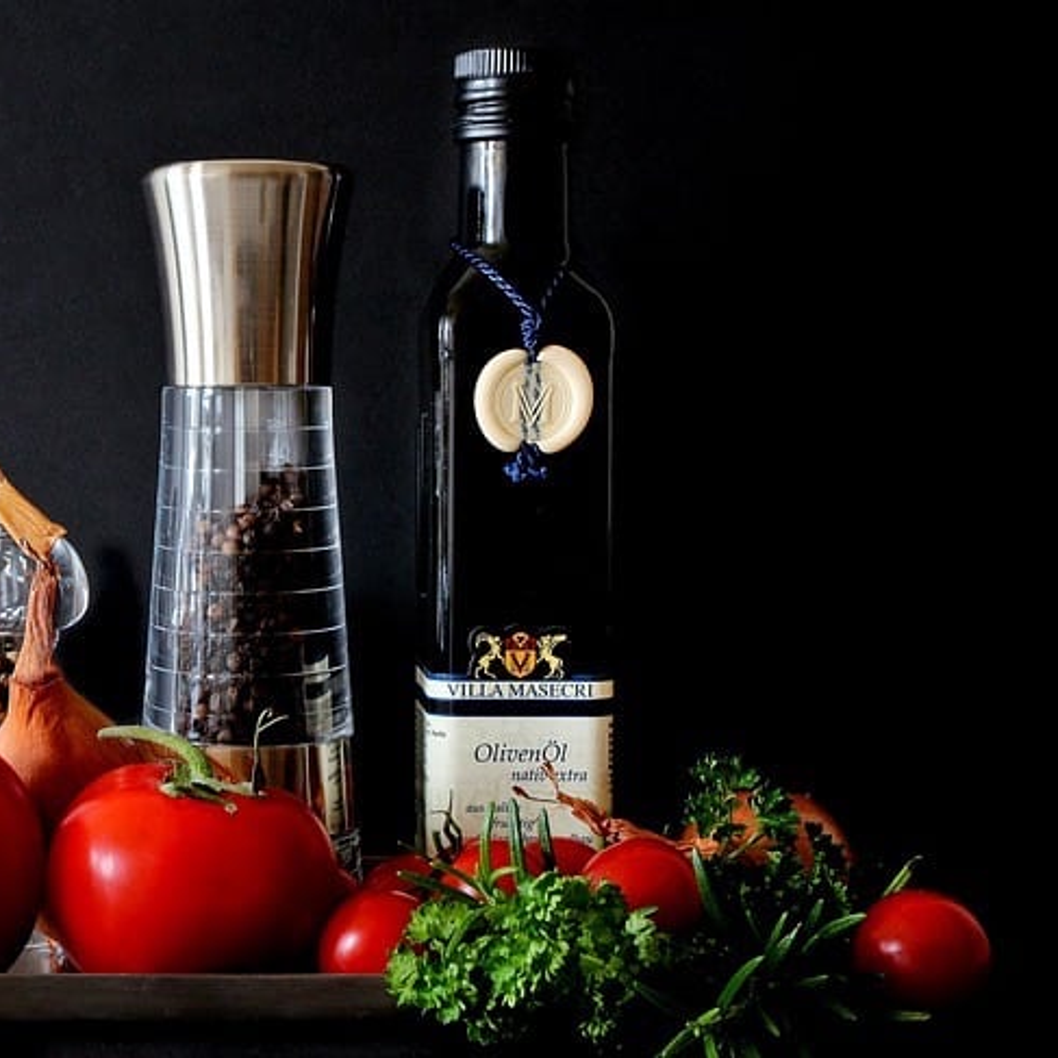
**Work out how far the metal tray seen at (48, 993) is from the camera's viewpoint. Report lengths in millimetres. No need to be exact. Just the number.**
703

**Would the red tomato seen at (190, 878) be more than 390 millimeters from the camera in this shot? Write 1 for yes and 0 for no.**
1

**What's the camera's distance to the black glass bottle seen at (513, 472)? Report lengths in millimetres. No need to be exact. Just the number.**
782

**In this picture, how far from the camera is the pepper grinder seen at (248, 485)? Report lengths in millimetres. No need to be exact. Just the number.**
790

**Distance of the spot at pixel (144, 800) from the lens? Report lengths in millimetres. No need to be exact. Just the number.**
714

